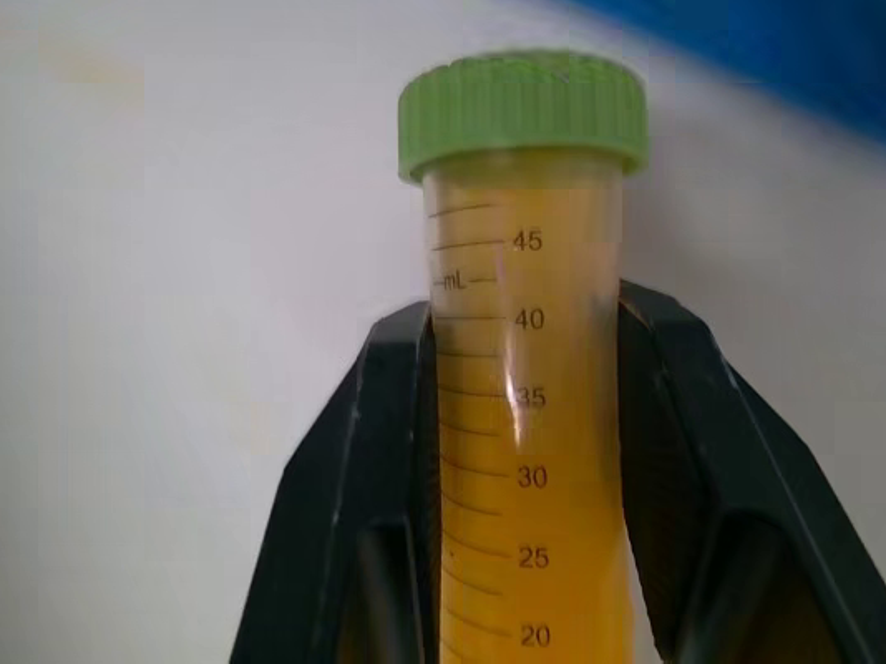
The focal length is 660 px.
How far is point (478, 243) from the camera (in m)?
0.082
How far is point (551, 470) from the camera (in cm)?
8.0
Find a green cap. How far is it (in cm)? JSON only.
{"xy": [526, 98], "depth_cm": 7.8}
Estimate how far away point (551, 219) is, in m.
0.080
